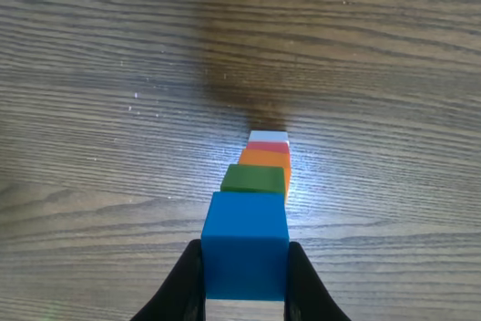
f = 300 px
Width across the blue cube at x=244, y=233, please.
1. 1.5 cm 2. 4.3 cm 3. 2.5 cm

3. 2.5 cm

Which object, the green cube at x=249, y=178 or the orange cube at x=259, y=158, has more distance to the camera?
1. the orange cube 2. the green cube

1. the orange cube

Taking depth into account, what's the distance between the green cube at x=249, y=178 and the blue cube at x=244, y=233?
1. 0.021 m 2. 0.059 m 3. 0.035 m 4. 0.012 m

3. 0.035 m

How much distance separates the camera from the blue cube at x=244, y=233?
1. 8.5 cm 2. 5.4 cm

1. 8.5 cm

